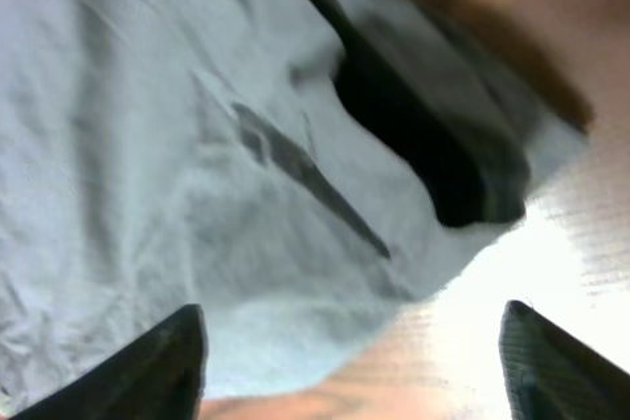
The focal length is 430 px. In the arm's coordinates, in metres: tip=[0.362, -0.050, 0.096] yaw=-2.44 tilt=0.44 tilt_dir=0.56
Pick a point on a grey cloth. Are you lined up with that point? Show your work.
Grey cloth: pixel (125, 210)
Where the gripper would land: (455, 178)
Offset right in the image ≈ -0.191 m
Offset up in the image ≈ -0.044 m
Image right, in the arm's axes = (cos(yaw), sin(yaw)) = (cos(-2.44), sin(-2.44)) = (-0.764, -0.645)
Image up, in the arm's axes = (-sin(yaw), cos(yaw)) = (0.645, -0.764)
Move = offset right × image right + offset up × image up = -0.191 × (-0.764, -0.645) + (-0.044) × (0.645, -0.764) = (0.118, 0.157) m
Target = tip + move = (0.362, -0.050) + (0.118, 0.157) = (0.480, 0.107) m
Length of the move = √(0.118² + 0.157²) = 0.196 m
Lined up (within 0.02 m)? 0.196 ≥ 0.02, so no
